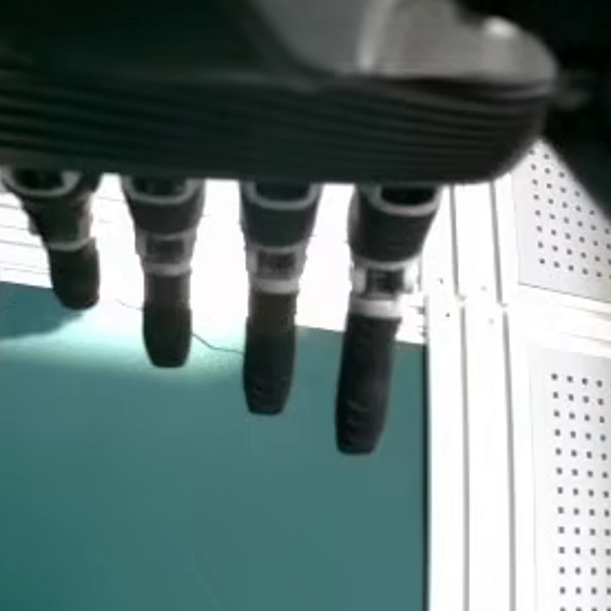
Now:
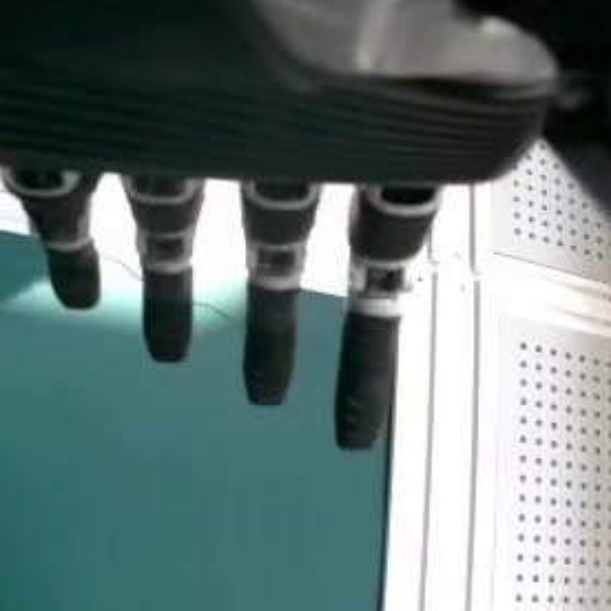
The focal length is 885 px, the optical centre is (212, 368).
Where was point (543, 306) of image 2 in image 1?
[572, 335]
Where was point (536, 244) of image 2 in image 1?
[561, 273]
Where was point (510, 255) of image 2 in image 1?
[536, 286]
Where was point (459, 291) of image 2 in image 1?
[487, 323]
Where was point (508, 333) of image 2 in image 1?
[538, 364]
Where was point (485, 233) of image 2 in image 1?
[511, 264]
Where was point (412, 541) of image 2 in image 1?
[454, 579]
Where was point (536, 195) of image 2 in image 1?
[559, 224]
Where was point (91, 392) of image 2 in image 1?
[125, 445]
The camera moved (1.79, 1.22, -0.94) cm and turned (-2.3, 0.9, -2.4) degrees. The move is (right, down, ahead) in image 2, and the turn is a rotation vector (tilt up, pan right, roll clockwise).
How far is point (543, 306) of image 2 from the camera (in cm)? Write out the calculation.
Same point in image 1: (572, 335)
Lens distortion: too large to triangulate
Estimated depth ≈ 99.7 cm
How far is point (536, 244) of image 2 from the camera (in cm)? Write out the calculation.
Same point in image 1: (561, 273)
Lens distortion: too large to triangulate
Estimated depth ≈ 102.0 cm
